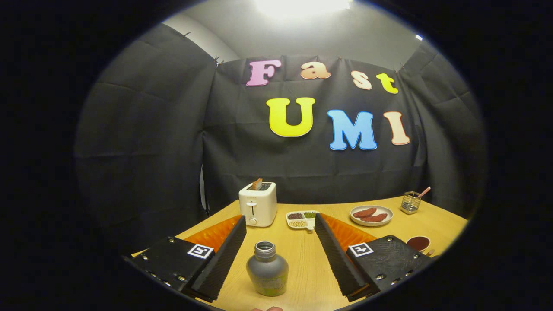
### From this vantage point, how far off is point (184, 174)?
Options: 105.8 centimeters | 70.8 centimeters
70.8 centimeters

### point (167, 160) further than 94 centimeters from cam
Options: Yes | No
No

### the camera and point (240, 129) more than 35 centimeters apart?
Options: Yes | No
Yes

### distance from camera to point (319, 96)?
Options: 83.7 centimeters | 39.7 centimeters
83.7 centimeters

### Give me the depth of point (331, 75).
Options: 83.3 centimeters | 158.3 centimeters
83.3 centimeters

### Q: distance between point (184, 174) and point (203, 195)?
Options: 149.3 centimeters | 83.7 centimeters | 46.9 centimeters | 26.3 centimeters
26.3 centimeters

### Say the depth of point (172, 214).
Options: 56.5 centimeters | 30.6 centimeters
56.5 centimeters

